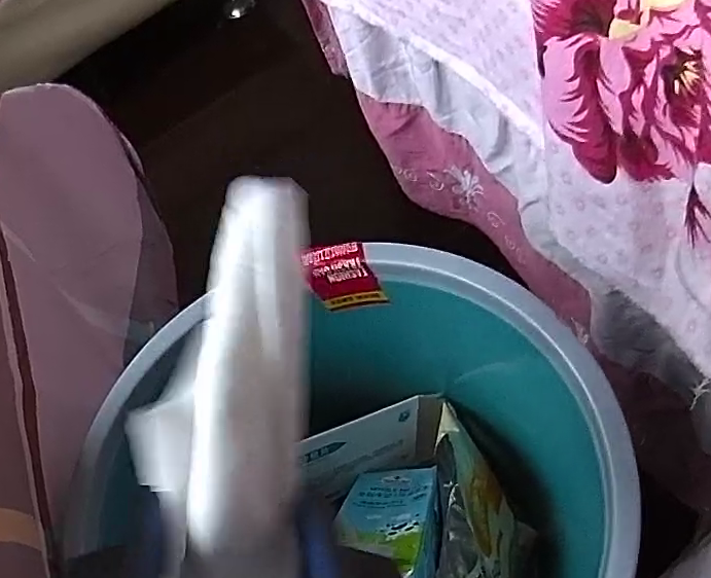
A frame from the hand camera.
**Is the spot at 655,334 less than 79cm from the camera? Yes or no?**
yes

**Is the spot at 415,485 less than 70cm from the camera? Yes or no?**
yes

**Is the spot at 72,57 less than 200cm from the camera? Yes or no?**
yes

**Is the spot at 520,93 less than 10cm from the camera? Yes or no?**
no

